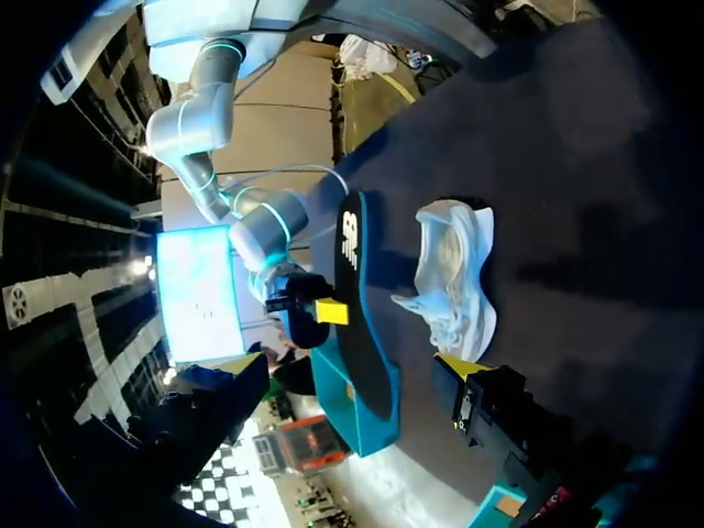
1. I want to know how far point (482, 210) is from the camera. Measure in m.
0.31 m
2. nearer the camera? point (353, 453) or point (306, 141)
Point (306, 141)
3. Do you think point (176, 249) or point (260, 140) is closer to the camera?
Point (176, 249)
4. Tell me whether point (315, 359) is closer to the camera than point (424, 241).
Nope
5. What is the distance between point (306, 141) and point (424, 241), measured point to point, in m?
2.33 m
